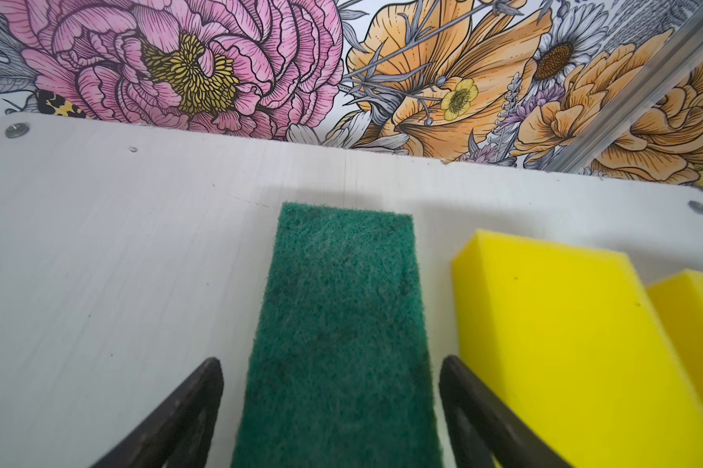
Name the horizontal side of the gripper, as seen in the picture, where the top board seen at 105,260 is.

left

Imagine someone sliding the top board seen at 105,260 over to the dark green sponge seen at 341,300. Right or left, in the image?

right

